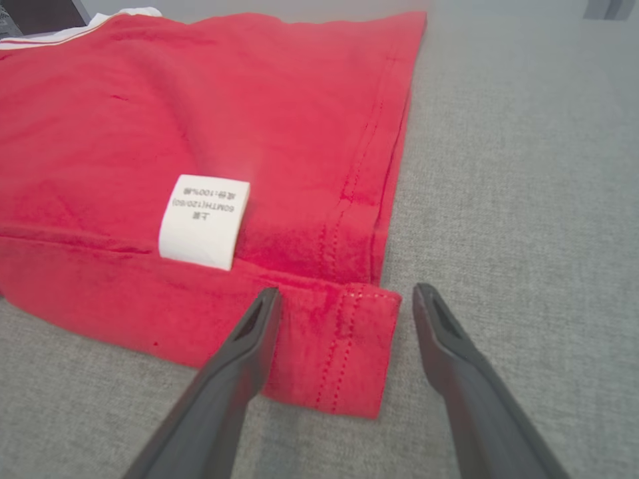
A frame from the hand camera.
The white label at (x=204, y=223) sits 11 cm from the camera.
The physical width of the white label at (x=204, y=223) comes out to 3 cm.
